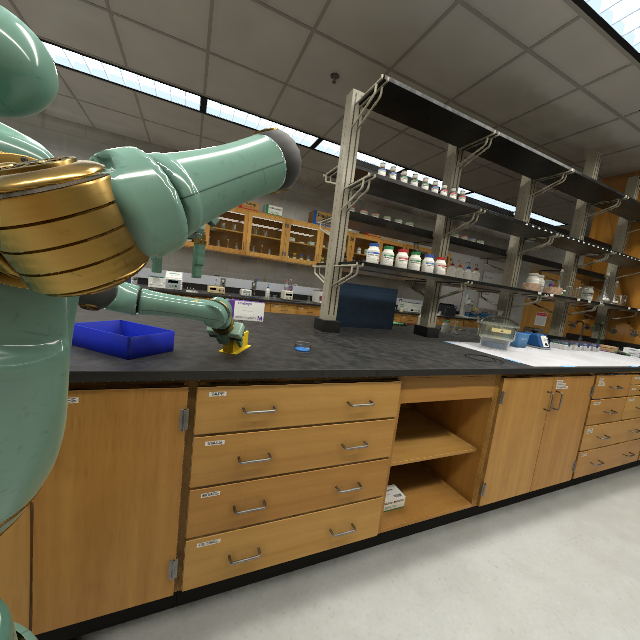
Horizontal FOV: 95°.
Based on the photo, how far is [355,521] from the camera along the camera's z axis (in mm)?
1205

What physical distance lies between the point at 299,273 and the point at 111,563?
4505 mm

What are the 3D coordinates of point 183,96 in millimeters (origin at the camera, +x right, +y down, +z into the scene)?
(-1353, -2215, 2915)

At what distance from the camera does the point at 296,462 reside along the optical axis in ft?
3.444

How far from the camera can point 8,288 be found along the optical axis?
275 mm

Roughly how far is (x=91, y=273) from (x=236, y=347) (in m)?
0.799

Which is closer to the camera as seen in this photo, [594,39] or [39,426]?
[39,426]

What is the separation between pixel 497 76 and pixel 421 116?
91.6cm

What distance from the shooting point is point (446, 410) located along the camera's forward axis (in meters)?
1.720

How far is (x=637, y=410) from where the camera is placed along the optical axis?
2.128 m

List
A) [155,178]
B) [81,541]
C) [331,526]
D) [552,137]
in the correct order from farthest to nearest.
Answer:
[552,137] > [331,526] > [81,541] > [155,178]

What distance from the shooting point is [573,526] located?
1667 millimetres

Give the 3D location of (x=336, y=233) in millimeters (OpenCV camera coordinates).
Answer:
(100, -527, 1791)

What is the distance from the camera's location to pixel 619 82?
2023mm

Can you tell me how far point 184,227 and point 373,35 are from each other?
2.399m

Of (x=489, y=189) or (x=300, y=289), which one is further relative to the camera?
(x=300, y=289)

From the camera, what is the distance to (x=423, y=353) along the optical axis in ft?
5.013

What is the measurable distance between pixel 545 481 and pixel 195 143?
486.1 centimetres

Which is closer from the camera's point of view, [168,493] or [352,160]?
[168,493]

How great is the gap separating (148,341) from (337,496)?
895 millimetres

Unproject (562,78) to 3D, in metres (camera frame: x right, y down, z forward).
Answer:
(1.689, -1.682, 2.049)

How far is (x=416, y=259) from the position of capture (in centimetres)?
178.0

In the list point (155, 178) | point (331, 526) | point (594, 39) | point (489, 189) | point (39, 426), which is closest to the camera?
point (155, 178)
